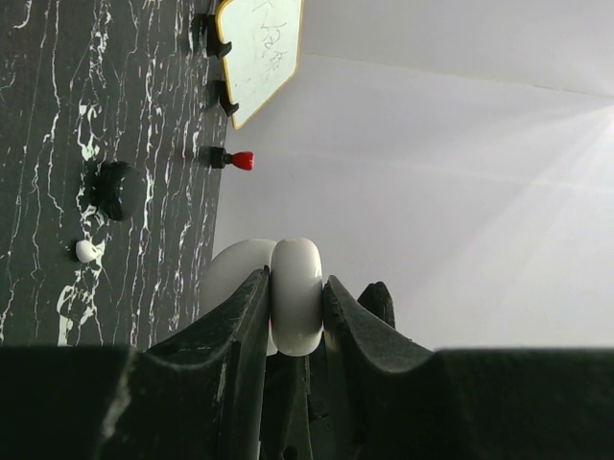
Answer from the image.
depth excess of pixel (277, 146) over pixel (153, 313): 40.6cm
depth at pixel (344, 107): 88.0cm
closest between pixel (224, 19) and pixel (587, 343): pixel (224, 19)
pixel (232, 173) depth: 84.7cm
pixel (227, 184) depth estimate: 84.4cm
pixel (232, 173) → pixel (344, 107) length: 30.4cm
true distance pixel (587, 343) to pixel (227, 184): 87.4cm
